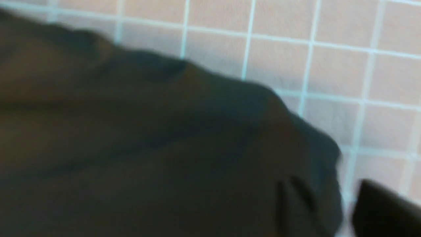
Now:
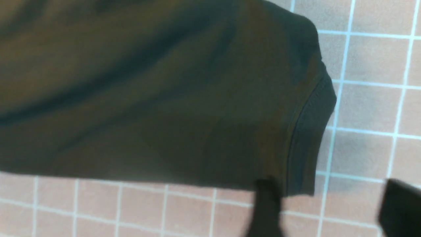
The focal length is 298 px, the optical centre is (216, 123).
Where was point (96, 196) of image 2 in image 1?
out of view
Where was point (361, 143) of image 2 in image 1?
out of view
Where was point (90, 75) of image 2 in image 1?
out of view
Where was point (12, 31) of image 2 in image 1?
out of view
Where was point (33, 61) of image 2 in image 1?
out of view
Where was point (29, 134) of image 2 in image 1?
out of view
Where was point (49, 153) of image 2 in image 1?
out of view
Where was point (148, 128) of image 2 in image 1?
out of view
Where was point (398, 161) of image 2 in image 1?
out of view
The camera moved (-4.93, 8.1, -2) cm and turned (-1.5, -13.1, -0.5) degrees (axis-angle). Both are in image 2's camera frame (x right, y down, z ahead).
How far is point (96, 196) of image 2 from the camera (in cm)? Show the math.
Match in image 1: out of view, so can't triangulate
Estimated depth ≈ 30.3 cm
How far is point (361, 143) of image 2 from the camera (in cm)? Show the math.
Match in image 1: out of view, so can't triangulate
Estimated depth ≈ 25.1 cm
